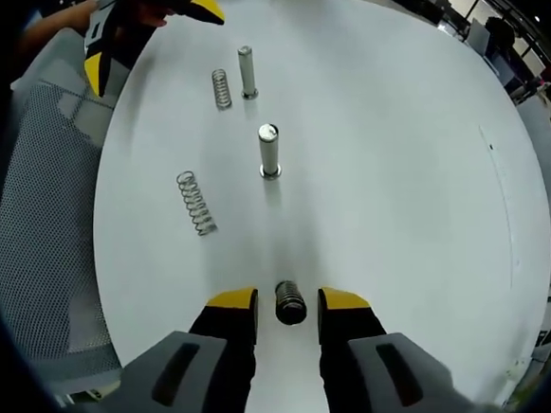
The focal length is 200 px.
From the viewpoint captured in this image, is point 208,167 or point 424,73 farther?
point 424,73

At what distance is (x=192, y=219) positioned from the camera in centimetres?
15.2

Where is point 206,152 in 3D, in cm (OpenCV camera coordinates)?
(-6.1, -4.7, 16.6)

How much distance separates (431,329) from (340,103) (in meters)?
0.253

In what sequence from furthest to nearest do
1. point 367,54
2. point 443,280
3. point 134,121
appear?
point 367,54 > point 134,121 > point 443,280

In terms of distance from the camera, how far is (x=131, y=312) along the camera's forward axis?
0.430ft

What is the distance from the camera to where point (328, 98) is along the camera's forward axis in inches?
7.18

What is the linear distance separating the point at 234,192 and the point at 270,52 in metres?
0.192

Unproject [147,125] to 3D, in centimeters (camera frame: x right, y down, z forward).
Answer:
(-14.2, -8.8, 17.6)

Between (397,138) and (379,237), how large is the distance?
10.7cm

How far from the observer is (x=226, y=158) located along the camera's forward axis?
0.540 feet

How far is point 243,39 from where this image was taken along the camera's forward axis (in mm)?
212

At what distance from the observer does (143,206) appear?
154 mm

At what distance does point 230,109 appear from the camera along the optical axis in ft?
0.582

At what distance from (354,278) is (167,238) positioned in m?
0.154

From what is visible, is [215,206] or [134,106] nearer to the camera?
[215,206]

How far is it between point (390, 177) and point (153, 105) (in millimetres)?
267

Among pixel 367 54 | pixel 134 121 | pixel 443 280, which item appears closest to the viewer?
pixel 443 280

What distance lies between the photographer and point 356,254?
14.6cm

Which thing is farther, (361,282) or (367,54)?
(367,54)

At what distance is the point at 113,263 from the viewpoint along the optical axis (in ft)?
0.464

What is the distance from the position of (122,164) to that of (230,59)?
0.179 meters

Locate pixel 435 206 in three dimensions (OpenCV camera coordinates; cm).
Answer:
(16.2, 0.0, 15.6)
